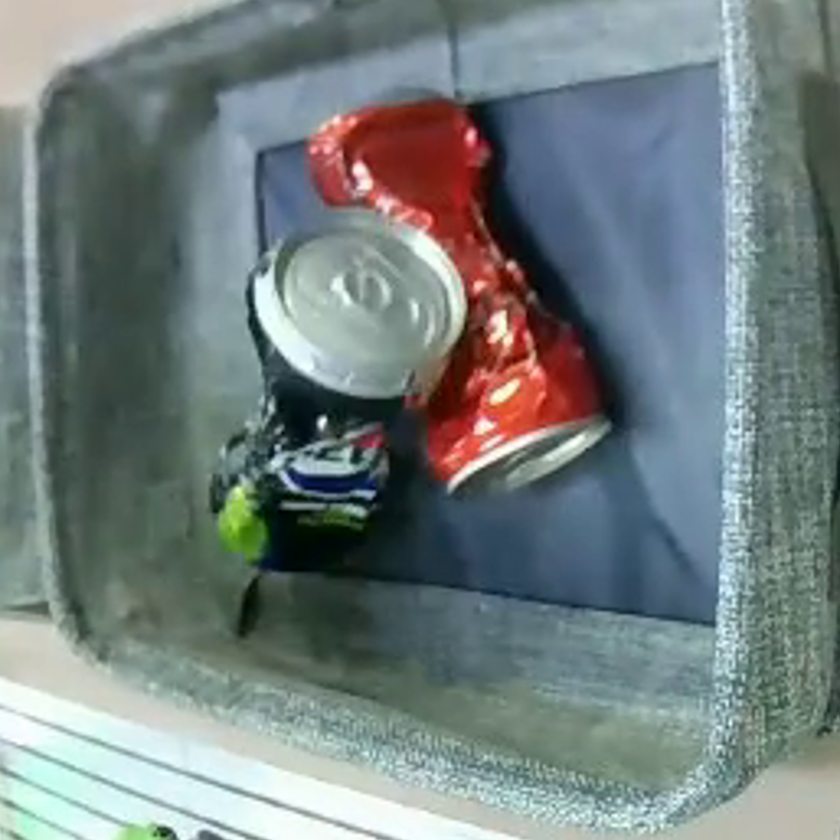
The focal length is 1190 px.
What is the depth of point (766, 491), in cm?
24.6
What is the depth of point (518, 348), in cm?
33.5
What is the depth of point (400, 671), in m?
0.41
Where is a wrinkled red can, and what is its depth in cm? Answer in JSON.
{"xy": [514, 403], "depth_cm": 33.2}
